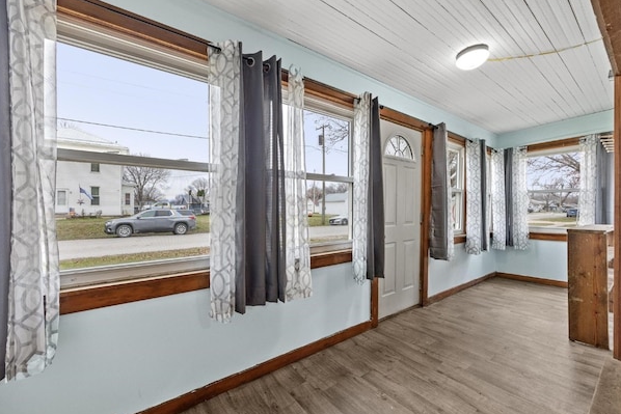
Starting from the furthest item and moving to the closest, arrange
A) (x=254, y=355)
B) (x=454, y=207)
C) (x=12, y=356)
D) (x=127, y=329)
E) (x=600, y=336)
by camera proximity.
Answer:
(x=454, y=207), (x=600, y=336), (x=254, y=355), (x=127, y=329), (x=12, y=356)

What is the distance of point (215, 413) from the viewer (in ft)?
5.15

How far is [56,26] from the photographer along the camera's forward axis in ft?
4.22

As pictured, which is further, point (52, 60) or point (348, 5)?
point (348, 5)

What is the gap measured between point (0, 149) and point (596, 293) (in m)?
3.95

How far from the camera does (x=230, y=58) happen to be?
5.38ft

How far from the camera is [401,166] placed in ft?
9.93

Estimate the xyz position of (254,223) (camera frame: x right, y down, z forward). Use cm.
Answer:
(-37, 11, 176)

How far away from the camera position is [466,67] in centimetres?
223

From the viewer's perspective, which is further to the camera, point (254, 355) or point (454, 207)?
point (454, 207)

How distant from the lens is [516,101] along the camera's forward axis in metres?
3.17

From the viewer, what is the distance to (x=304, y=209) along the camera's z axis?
6.57 ft

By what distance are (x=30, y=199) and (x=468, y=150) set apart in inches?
180

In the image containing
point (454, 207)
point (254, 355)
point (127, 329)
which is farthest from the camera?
point (454, 207)

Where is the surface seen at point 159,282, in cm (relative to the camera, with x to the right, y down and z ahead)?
(-87, 44, 153)

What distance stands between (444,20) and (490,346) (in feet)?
8.49

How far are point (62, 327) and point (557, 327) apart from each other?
393cm

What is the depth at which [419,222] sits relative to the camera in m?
3.23

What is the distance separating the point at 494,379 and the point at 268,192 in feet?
6.68

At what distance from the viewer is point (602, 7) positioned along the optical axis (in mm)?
663

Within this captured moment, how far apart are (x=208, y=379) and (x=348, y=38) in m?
2.58

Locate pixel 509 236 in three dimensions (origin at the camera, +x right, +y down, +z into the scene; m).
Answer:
(3.22, 0.47, 4.32)

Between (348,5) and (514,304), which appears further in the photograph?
(514,304)
